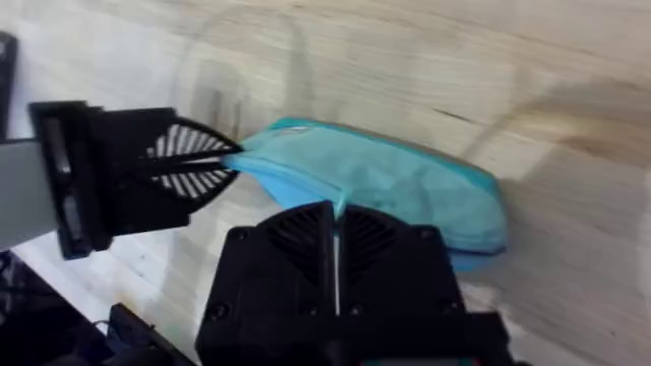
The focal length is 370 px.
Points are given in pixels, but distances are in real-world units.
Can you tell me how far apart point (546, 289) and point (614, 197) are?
0.260ft

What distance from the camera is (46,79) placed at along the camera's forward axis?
22.47 inches

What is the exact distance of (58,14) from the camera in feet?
1.762

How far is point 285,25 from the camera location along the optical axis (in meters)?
0.357

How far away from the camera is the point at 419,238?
144mm

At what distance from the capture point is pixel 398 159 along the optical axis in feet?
0.889

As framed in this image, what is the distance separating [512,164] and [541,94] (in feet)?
0.173

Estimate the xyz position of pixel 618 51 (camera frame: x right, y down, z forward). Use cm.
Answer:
(18.6, -8.2, 23.9)

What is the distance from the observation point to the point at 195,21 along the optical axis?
1.350 feet

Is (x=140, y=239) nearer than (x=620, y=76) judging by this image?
No

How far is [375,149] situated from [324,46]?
12.2 centimetres

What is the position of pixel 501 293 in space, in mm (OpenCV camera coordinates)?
(133, 90, 288)

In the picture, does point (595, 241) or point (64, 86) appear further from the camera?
point (64, 86)

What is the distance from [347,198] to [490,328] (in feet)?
0.427

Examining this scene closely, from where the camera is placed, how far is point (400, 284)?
12.4 cm

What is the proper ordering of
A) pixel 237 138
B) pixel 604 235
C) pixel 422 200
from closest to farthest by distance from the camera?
1. pixel 422 200
2. pixel 604 235
3. pixel 237 138

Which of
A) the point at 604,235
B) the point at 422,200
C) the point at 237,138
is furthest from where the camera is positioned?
the point at 237,138

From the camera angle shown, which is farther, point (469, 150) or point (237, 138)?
point (237, 138)

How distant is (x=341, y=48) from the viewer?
33.1 centimetres

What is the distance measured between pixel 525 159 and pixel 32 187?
319mm

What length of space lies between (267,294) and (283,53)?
11.36 inches

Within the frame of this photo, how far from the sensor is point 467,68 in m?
0.283

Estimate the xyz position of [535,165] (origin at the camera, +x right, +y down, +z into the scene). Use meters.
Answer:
(0.148, -0.009, 0.268)
